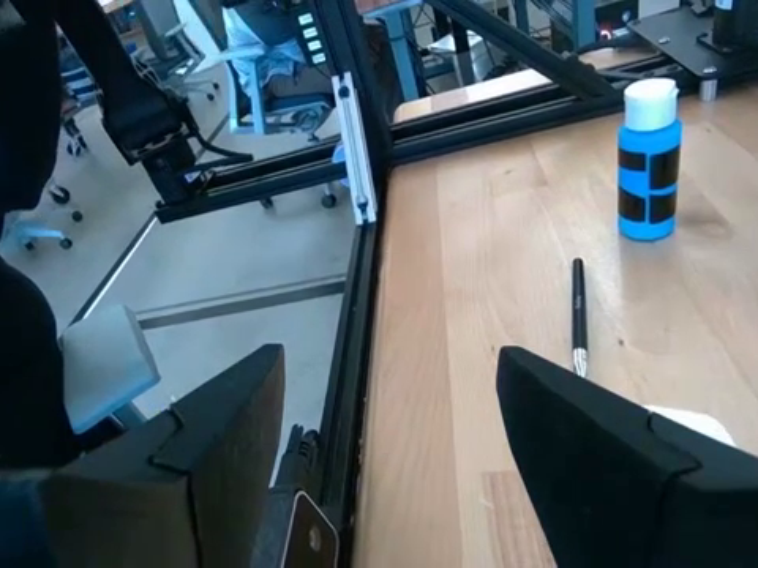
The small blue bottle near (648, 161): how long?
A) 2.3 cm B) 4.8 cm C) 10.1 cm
C
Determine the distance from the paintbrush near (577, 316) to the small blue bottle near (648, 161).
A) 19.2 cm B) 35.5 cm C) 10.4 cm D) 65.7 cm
C
